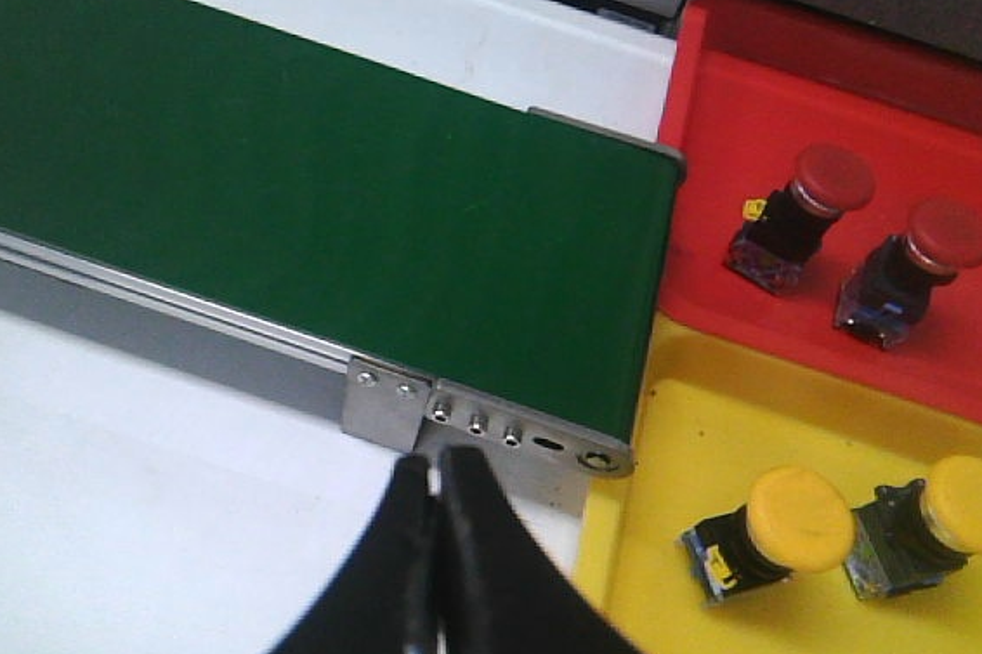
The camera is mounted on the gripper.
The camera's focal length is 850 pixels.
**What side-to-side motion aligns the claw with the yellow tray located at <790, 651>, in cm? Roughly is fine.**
Should be 14 cm to the right.

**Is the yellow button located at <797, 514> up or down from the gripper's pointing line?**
You'd move down.

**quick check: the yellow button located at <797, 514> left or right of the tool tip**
Right, as far as I can tell.

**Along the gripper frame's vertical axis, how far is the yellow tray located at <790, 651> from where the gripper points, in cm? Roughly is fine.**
Shift 19 cm down.

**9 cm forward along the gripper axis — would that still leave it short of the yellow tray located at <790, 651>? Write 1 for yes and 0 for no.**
1

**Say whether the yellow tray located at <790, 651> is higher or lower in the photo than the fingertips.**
The yellow tray located at <790, 651> is lower in the photo.

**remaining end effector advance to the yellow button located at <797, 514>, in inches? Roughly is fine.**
Approximately 6 in.

